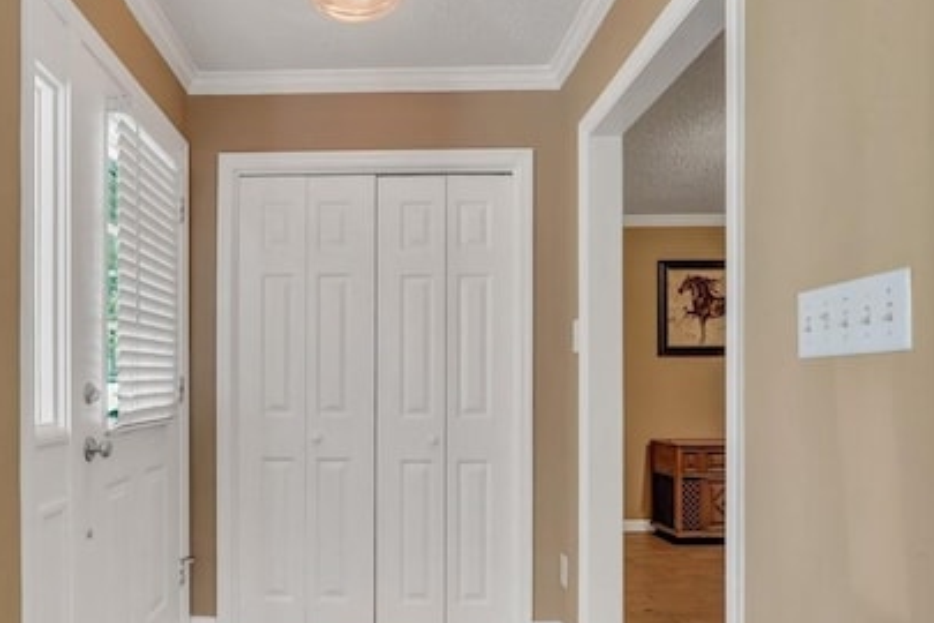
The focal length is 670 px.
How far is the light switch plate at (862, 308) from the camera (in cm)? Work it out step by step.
Endpoints: (797, 313), (912, 313)
Physical size ≈ 18.2 cm
Size in pixels = 912 - 797 = 115 px
Depth = focal length · physical size / size in pixels = 670 · 18.2 / 115 = 106.0 cm
